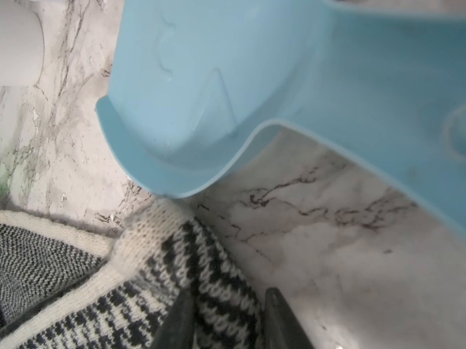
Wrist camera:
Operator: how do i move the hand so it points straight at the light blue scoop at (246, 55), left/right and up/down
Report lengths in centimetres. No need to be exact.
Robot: 1 cm to the right, then 8 cm up.
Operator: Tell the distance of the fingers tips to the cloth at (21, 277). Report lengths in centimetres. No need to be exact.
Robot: 29 cm.
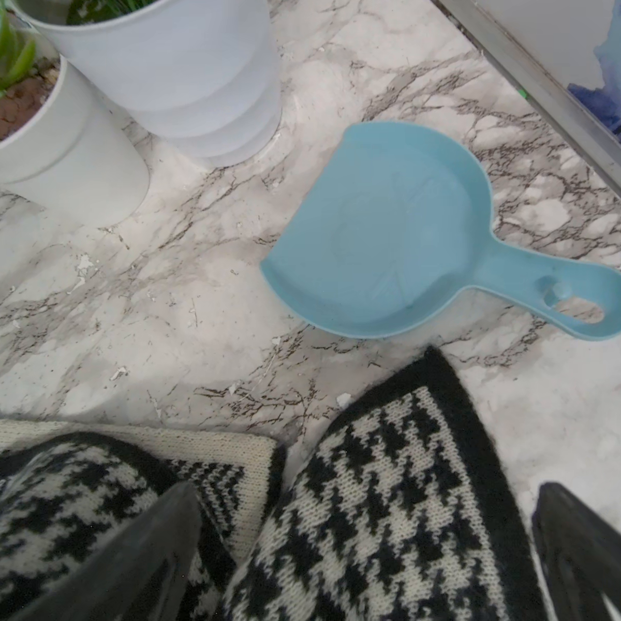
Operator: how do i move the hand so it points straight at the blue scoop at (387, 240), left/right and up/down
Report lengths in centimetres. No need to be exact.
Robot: 2 cm to the right, then 2 cm up.
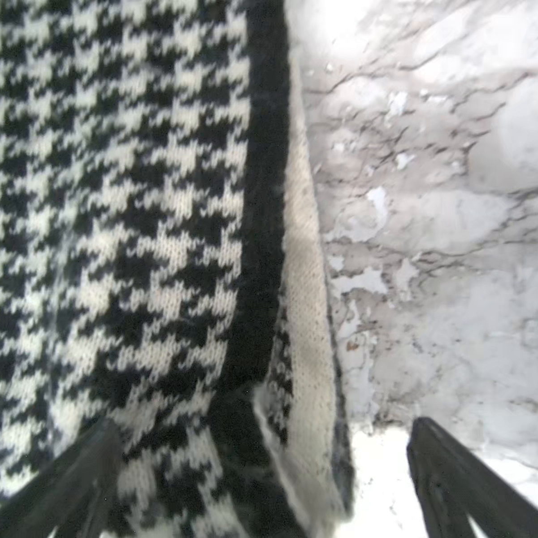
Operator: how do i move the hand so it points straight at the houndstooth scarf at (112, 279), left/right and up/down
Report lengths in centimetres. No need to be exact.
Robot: 6 cm to the left, then 3 cm up.
